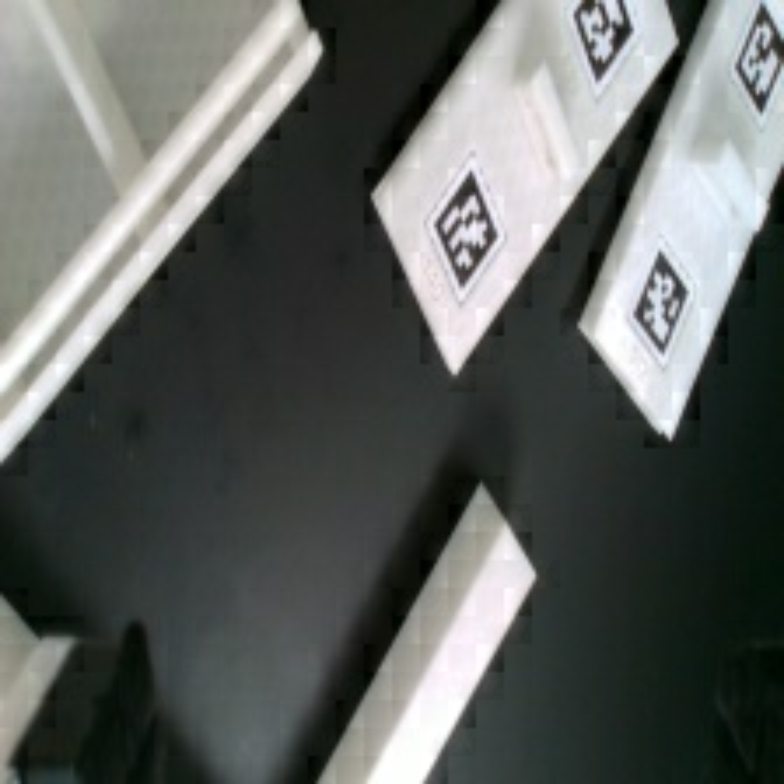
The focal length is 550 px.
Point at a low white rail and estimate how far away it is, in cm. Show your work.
Pixel: (456, 649)
Edges: (400, 633), (480, 677)
Apparent size = √((480 − 400)² + (677 − 633)²) = 91 px
Actual size ≈ 3.8 cm
Depth = focal length × actual size / apparent size = 550 × 3.8 / 91 = 23.0 cm
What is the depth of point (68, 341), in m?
0.160
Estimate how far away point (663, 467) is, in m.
0.277
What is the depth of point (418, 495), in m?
0.251
